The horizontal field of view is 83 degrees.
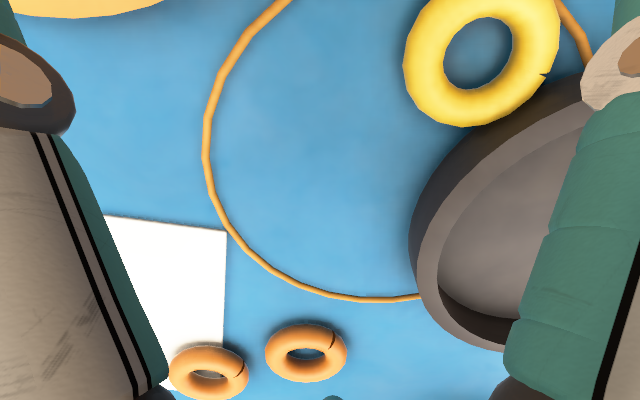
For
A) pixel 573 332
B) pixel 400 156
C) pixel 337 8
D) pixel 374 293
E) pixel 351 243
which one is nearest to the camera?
pixel 573 332

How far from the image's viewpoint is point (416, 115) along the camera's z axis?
6.57 inches

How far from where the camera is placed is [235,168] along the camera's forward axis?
183mm

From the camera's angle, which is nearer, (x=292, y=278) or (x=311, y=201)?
(x=311, y=201)

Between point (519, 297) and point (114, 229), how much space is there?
24.7cm

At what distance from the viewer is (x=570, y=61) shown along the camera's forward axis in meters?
0.15

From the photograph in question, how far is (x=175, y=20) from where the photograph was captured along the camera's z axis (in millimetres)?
144

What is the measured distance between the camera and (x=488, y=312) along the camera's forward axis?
0.782 ft

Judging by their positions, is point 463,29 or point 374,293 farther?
point 374,293

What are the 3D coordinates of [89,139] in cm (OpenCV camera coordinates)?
(-11.1, -2.9, 17.4)

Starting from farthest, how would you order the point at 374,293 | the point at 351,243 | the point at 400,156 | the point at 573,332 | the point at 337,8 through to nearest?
the point at 374,293, the point at 351,243, the point at 400,156, the point at 337,8, the point at 573,332

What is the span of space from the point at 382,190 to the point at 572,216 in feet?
0.48

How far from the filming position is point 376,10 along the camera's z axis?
0.467ft

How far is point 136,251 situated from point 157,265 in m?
0.01

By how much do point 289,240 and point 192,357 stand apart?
119 mm

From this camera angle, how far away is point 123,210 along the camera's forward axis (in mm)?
198

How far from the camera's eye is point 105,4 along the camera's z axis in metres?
0.13

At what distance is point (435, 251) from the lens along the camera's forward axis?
0.583 feet

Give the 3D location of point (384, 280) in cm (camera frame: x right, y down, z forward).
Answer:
(4.1, 5.1, 23.0)

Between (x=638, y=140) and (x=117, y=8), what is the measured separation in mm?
152

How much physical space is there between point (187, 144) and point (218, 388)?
19.9cm

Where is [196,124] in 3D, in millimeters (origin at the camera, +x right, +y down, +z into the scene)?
(-58, -35, 169)

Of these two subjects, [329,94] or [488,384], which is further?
[488,384]
